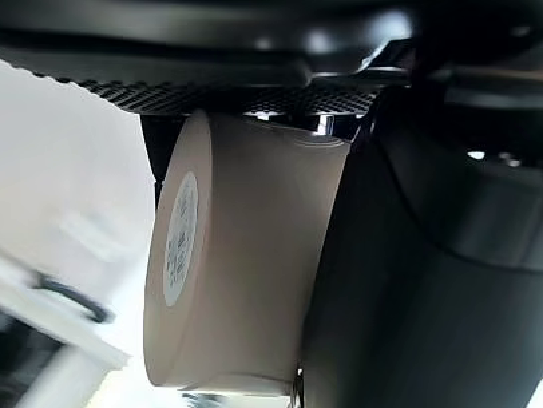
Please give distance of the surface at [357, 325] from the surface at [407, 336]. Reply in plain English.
I'd say 0.8 centimeters.
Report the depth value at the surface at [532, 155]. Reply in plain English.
It's roughly 5.8 centimeters from the lens.
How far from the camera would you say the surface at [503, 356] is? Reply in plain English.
6.3 centimeters or so.
